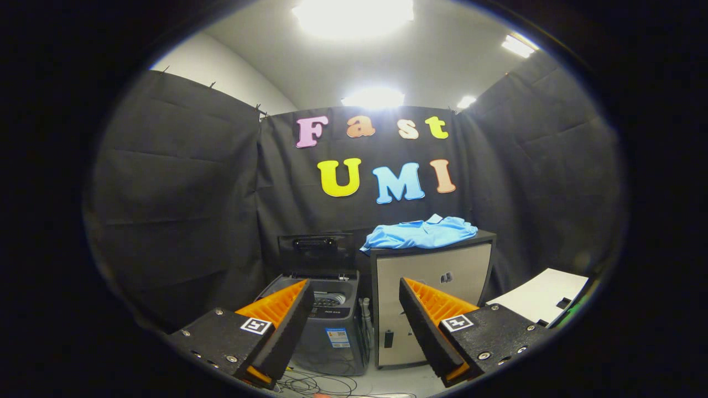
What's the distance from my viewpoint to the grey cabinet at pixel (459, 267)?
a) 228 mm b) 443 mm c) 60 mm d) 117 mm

b

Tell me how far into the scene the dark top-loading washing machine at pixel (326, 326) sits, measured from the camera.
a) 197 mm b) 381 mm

b

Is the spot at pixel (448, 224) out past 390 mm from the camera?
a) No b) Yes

b

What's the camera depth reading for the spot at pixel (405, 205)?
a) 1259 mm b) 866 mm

a

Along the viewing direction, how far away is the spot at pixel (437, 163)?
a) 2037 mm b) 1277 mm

b

